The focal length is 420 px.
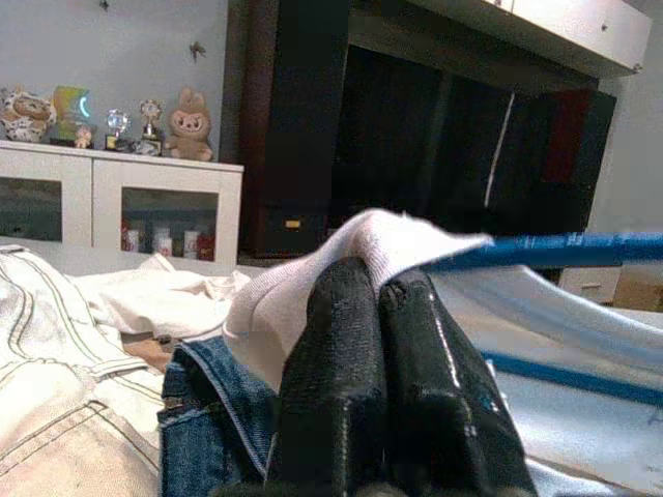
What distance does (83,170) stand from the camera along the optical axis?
1.042 meters

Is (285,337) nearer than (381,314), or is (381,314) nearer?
(381,314)

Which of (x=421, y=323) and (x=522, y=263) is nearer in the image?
(x=421, y=323)

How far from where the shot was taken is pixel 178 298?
1.549ft

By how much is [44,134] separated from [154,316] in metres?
1.154

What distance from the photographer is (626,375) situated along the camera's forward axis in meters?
0.138

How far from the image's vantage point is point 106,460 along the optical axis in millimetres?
173

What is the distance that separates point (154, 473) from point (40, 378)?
8.3 cm

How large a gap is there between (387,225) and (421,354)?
3.7 cm

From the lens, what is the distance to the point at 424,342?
0.066m

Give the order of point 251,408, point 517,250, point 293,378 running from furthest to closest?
point 251,408 → point 517,250 → point 293,378

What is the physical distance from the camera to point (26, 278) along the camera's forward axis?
320 millimetres

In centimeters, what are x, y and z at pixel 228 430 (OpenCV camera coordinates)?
(-4.8, 8.1, 18.9)

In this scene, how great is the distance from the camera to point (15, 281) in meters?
0.305

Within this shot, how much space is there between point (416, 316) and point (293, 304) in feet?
0.149

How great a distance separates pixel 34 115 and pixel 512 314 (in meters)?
1.521

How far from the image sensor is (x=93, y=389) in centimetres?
22.2

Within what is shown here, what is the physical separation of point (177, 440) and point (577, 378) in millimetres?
169

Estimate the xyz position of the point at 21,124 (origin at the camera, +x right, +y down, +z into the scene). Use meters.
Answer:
(-0.916, -0.362, 1.221)

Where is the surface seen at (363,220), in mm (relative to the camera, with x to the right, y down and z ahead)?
(6, -7, 97)

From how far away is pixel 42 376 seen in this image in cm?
21.2

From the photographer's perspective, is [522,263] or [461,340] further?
[522,263]

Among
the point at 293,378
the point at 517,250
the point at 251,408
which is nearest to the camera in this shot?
the point at 293,378
